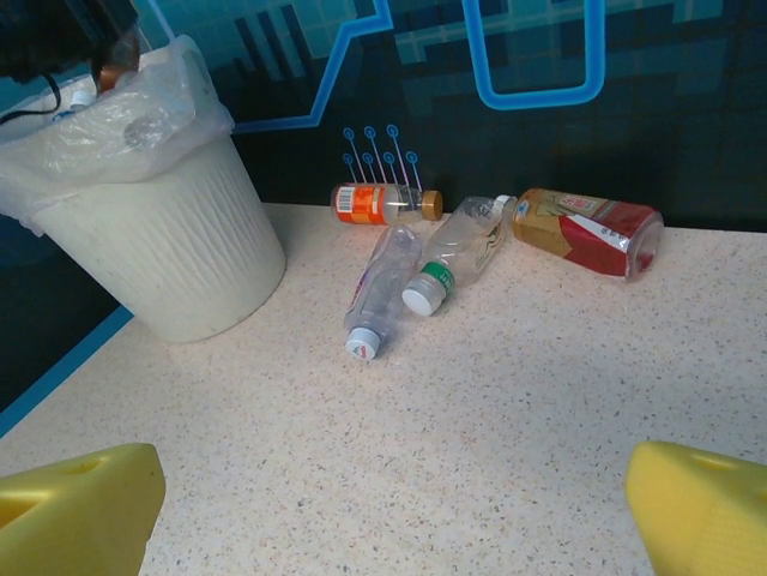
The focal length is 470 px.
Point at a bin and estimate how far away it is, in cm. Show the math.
Pixel: (158, 213)
Edges: (88, 108), (203, 339)
Apparent size = sqrt((203 - 88)**2 + (339 - 108)**2) = 258 px
True size ~ 29.9 cm
Depth = focal length * true size / apparent size = 470 * 29.9 / 258 = 54.5 cm
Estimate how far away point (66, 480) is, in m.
0.074
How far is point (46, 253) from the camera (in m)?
0.683
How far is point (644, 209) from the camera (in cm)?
44.4
